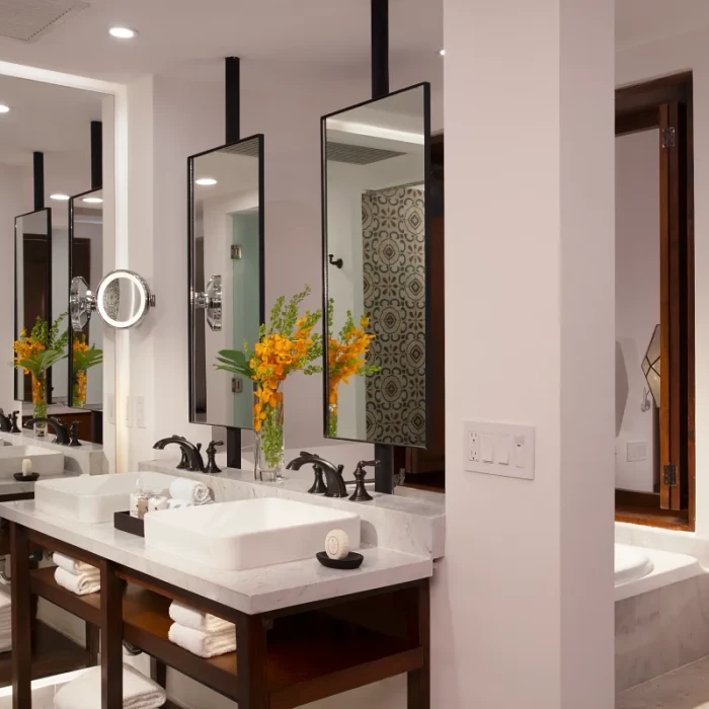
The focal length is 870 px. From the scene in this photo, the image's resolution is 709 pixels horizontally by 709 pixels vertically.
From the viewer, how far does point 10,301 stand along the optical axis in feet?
10.4

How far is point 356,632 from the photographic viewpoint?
227 cm

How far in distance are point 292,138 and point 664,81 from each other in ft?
5.00

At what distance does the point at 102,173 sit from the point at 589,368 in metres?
2.30

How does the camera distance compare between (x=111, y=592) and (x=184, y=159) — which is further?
(x=184, y=159)

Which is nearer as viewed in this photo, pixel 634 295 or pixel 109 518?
pixel 109 518

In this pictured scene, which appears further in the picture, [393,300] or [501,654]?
[393,300]

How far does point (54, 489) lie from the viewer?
273 cm

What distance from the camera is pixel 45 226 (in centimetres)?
328

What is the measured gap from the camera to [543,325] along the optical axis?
6.16 feet

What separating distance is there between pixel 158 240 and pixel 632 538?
2.12 m

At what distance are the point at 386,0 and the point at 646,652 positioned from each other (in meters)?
2.17

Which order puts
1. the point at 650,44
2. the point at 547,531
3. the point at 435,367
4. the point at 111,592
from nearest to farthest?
the point at 547,531
the point at 111,592
the point at 650,44
the point at 435,367

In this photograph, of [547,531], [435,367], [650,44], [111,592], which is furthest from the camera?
[435,367]

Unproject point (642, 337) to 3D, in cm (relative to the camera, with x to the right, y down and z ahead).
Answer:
(112, -6, 339)

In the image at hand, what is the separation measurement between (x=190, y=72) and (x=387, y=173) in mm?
1203

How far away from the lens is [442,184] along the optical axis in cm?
385

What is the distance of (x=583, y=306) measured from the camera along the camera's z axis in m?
1.90

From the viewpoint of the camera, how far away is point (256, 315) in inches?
125

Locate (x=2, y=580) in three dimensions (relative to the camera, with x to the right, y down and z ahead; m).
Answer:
(-1.22, 0.78, 3.03)

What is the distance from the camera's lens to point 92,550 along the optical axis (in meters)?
2.39

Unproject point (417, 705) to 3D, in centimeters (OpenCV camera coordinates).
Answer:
(16, 87, 217)

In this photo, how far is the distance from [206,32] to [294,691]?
2.12 m
